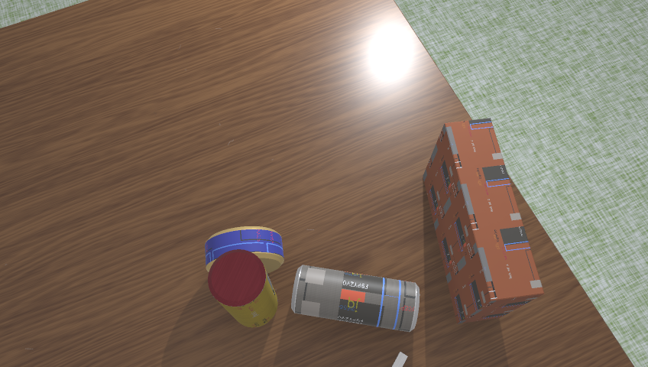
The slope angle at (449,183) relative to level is 90 degrees.
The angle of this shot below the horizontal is 66 degrees.
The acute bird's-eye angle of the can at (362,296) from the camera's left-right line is 9 degrees.
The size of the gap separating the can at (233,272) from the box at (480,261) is 8 in.
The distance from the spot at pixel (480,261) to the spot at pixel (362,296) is 5 in.
